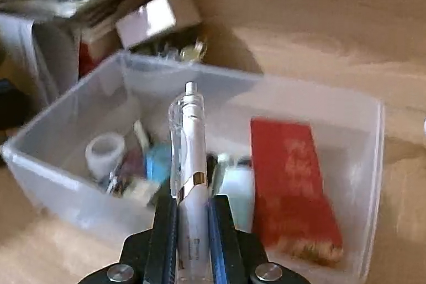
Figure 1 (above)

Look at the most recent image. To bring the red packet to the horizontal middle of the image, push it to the left.
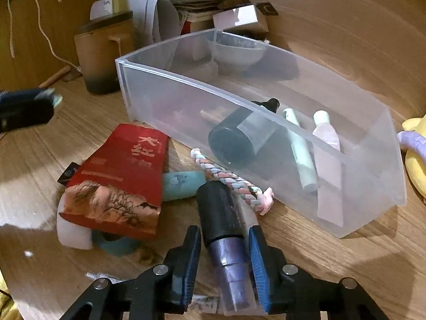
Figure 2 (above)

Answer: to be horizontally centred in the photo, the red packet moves right.
